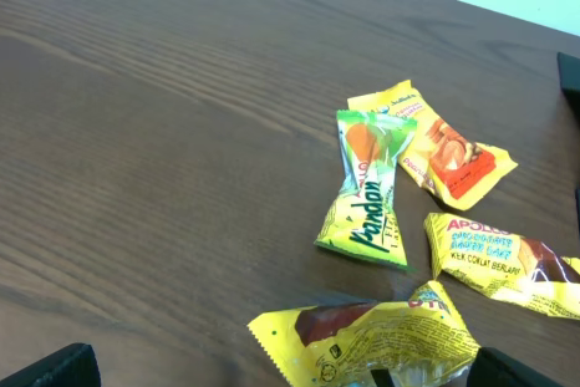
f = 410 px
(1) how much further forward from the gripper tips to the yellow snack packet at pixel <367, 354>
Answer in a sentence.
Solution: Ignoring sideways offset, the yellow snack packet at pixel <367, 354> is ahead of the fingertips along the gripper's axis by 0.067 metres.
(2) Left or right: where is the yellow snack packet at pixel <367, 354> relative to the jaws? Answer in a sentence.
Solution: For alignment with the yellow snack packet at pixel <367, 354>, the direction of travel is right.
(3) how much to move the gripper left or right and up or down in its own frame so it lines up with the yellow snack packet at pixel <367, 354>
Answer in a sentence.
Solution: To center the yellow snack packet at pixel <367, 354> on the tool axis, the gripper moves 0.040 metres right and 0.060 metres down.
